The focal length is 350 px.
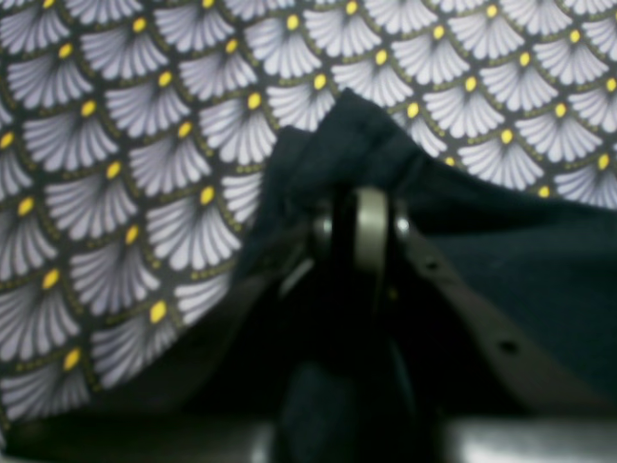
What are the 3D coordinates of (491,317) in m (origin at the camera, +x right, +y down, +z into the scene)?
(0.038, 0.018, 0.067)

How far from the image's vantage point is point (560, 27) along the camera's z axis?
0.555ft

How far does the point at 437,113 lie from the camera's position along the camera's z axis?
167 millimetres

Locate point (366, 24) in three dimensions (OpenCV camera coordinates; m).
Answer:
(0.030, -0.107, 0.179)

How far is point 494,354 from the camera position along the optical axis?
5.8cm

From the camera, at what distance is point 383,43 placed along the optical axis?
0.581 ft

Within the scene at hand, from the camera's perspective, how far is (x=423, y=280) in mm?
85

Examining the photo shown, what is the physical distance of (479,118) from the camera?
0.17 metres

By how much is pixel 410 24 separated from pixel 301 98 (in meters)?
0.07

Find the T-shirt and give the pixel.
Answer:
(576,271)

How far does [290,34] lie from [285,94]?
0.03m

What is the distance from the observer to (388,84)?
0.17m

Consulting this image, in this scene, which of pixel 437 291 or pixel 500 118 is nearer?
pixel 437 291

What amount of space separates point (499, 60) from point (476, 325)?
6.47 inches

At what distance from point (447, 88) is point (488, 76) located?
0.076 feet

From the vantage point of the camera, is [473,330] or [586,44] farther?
[586,44]

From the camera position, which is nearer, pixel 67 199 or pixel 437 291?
pixel 437 291

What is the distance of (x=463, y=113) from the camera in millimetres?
166
